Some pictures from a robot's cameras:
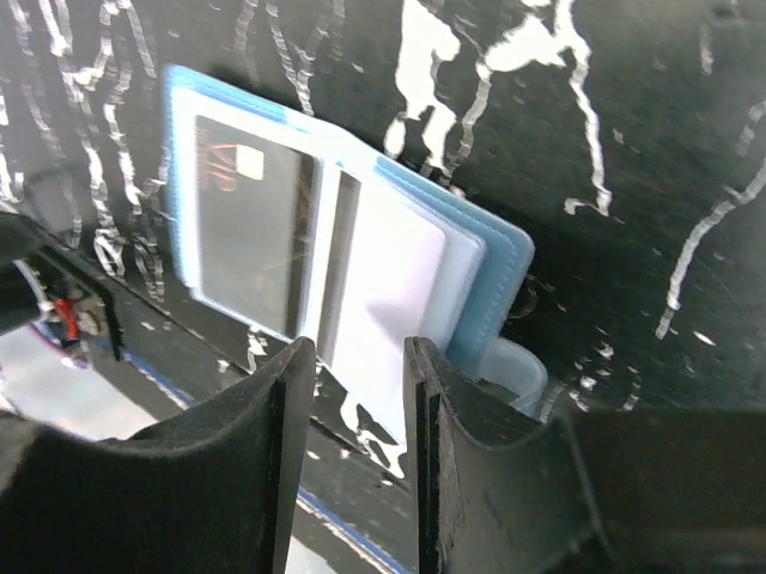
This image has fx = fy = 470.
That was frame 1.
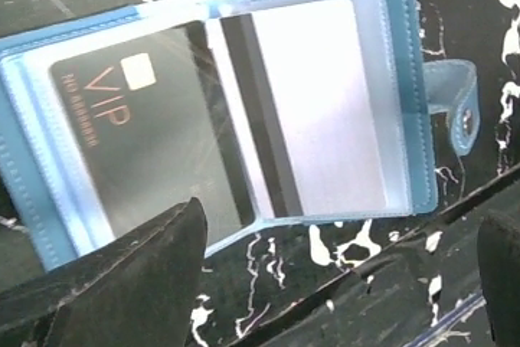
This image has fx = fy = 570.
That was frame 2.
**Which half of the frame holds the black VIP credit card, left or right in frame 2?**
Left

